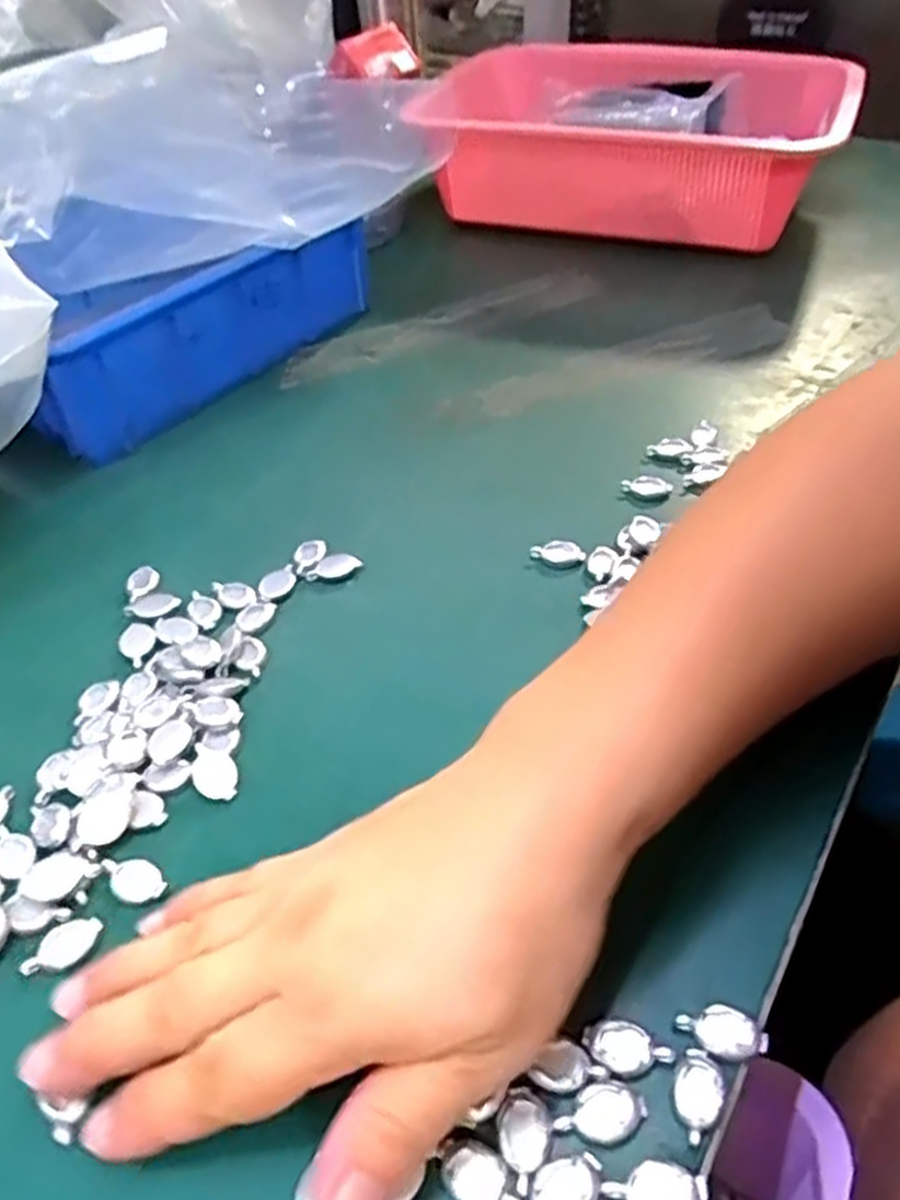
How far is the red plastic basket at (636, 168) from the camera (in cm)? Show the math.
Edge pixels: (406, 106), (851, 138)
Actual span ≈ 32.5 cm
Span in the image = √((851 − 406)² + (138 − 106)²) = 446 px
Focal length ≈ 880 px
Depth = focal length × actual span / span in the image = 880 × 32.5 / 446 = 64.1 cm
